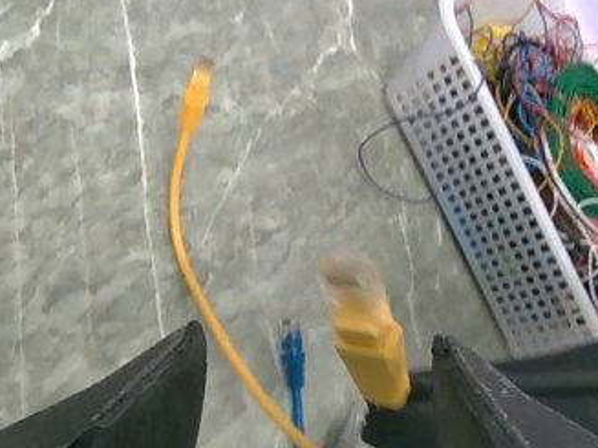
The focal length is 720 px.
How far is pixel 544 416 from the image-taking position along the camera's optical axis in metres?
0.095

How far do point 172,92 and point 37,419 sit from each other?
384 mm

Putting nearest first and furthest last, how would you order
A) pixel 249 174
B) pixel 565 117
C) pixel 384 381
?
pixel 384 381, pixel 249 174, pixel 565 117

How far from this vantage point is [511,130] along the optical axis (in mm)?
573

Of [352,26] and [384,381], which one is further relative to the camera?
[352,26]

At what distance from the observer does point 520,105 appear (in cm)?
57.2

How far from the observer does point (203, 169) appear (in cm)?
45.8

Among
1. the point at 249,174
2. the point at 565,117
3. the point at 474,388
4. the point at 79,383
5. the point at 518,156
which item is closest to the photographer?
the point at 474,388

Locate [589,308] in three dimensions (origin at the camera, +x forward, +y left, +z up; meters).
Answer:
(0.512, -0.214, -0.062)

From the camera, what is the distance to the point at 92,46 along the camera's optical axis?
0.435 m

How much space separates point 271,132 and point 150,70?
9.5cm

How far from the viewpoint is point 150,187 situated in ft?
1.399

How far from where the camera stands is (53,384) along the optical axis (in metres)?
0.349

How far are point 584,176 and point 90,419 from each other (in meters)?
0.583

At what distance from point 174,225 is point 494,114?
0.247m

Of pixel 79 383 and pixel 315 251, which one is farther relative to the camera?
pixel 315 251

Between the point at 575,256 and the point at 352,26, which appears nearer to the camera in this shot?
the point at 575,256

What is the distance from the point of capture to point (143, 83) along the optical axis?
449 millimetres

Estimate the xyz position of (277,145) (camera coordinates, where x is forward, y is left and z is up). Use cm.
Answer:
(50.9, 1.5, 5.5)

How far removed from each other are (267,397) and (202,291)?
2.91 inches

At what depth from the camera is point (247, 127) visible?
49.6cm

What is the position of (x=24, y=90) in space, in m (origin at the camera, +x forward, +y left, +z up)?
(0.395, 0.146, 0.071)

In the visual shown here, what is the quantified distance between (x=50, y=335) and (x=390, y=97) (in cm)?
35.8
